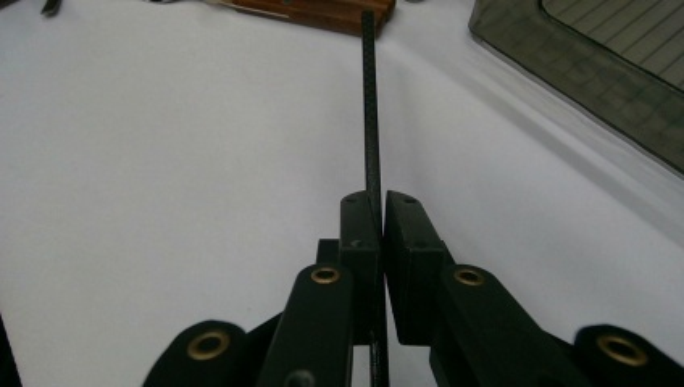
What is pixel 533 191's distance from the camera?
0.504 ft

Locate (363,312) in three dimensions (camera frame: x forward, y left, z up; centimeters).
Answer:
(7.5, -0.5, -2.6)

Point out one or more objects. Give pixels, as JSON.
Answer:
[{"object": "thin black chopstick", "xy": [370, 97]}]

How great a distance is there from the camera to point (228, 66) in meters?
0.206

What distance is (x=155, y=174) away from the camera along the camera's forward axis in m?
0.173

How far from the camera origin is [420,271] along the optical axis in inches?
2.84

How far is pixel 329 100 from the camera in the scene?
18.8 cm

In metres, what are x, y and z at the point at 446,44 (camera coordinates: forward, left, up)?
(0.201, -0.060, 0.086)

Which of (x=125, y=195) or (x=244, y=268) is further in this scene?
(x=125, y=195)

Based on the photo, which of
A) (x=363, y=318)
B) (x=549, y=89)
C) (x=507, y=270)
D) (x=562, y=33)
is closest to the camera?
(x=363, y=318)

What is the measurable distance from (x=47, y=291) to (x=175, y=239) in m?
0.056

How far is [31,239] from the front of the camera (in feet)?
0.529

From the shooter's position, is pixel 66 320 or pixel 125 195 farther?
pixel 125 195

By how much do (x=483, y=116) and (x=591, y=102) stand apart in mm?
50

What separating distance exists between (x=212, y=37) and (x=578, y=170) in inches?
8.52

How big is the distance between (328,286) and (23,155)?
209 millimetres

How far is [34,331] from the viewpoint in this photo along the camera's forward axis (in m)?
0.141

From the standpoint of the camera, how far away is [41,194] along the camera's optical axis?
173mm
